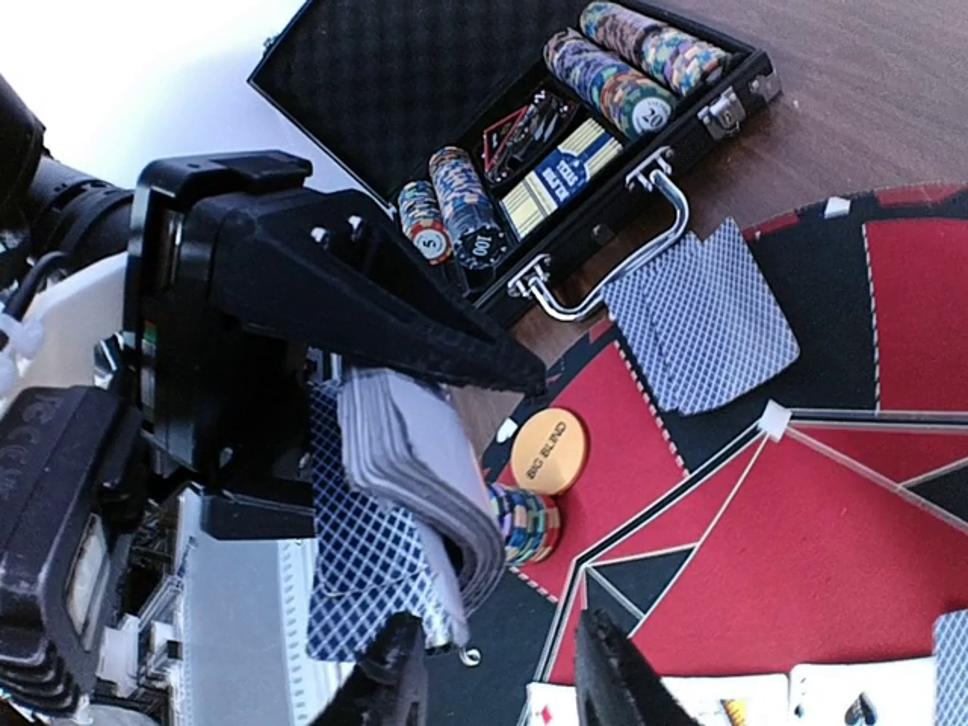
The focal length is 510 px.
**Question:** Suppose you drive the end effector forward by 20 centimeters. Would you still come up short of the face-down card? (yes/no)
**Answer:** no

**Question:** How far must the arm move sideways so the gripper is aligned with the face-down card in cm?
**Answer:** right 9.7

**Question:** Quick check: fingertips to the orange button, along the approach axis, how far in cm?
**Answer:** 16.3

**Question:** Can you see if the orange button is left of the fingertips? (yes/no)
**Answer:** no

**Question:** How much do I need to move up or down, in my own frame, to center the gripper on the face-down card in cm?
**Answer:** up 1.4

